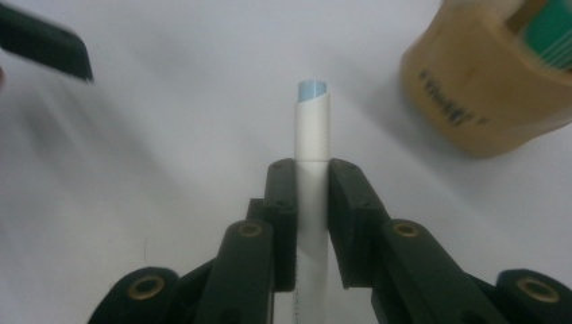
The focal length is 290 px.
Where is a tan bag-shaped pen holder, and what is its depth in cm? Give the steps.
Position in the image: (489, 96)
Edge pixels: (425, 31), (541, 134)
Span in pixels = √((541 − 425)² + (134 − 31)²) = 155 px
Actual span ≈ 6.7 cm
Distance from the camera = focal length × actual span / span in pixels = 290 × 6.7 / 155 = 12.5 cm
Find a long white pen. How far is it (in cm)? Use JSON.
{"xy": [312, 105], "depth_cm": 8.5}
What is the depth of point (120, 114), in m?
0.199
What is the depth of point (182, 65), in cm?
20.6
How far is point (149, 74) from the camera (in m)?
0.206
